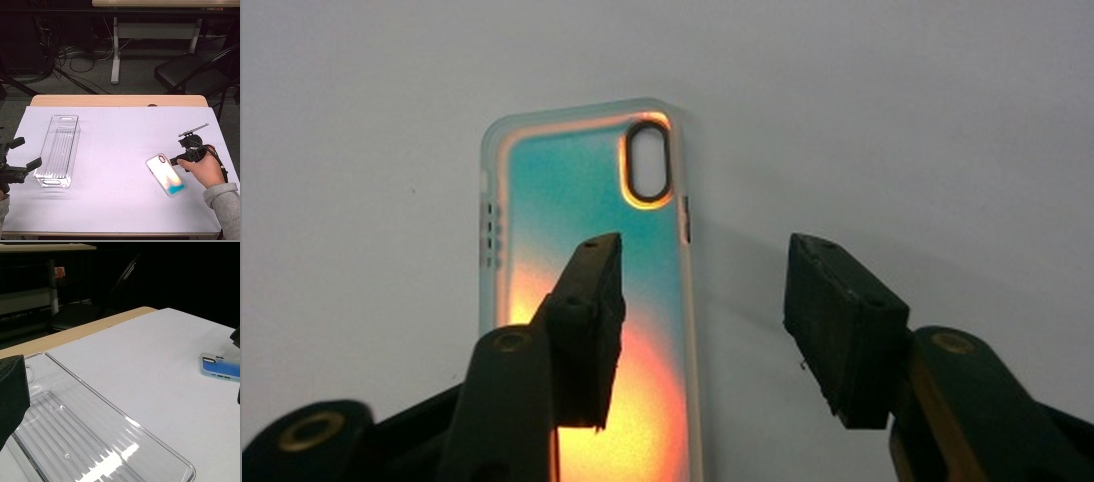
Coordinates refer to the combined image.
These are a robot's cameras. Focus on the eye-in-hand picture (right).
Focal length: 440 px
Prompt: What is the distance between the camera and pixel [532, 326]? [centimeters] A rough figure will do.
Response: 7cm

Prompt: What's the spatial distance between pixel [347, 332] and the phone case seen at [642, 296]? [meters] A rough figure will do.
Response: 0.12m

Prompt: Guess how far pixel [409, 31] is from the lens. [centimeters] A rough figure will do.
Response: 18cm

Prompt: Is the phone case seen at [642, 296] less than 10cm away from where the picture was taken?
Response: no

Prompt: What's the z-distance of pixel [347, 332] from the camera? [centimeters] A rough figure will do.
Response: 17cm

